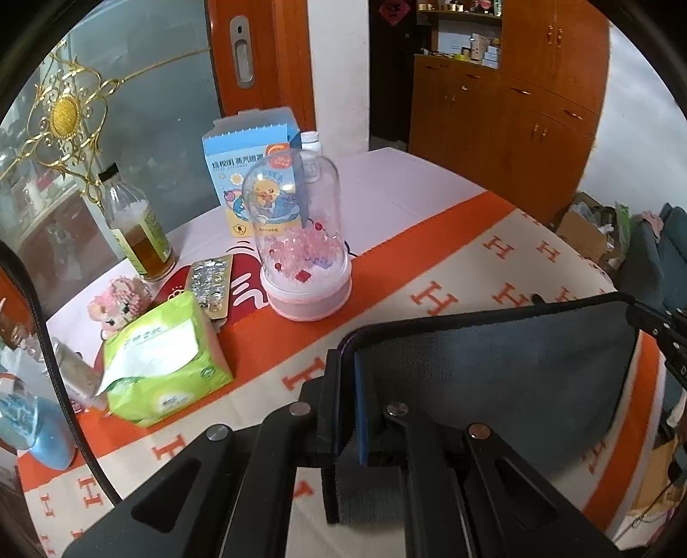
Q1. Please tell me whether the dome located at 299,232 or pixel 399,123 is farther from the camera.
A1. pixel 399,123

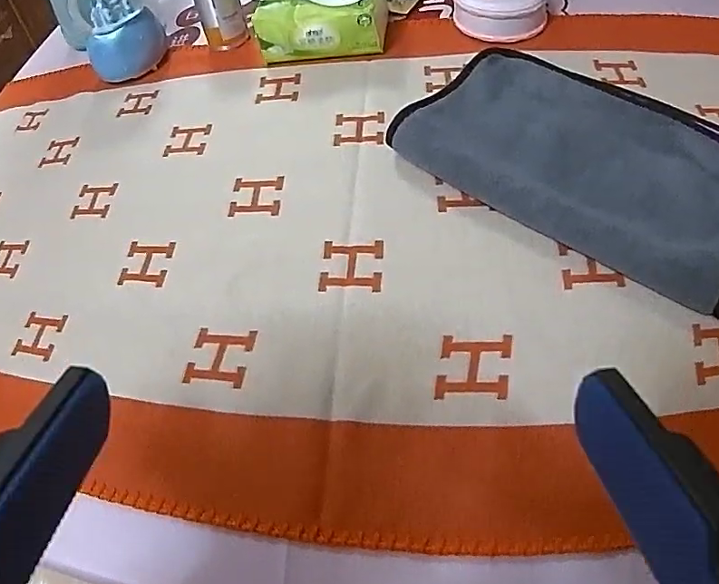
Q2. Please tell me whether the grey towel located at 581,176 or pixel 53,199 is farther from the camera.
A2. pixel 53,199

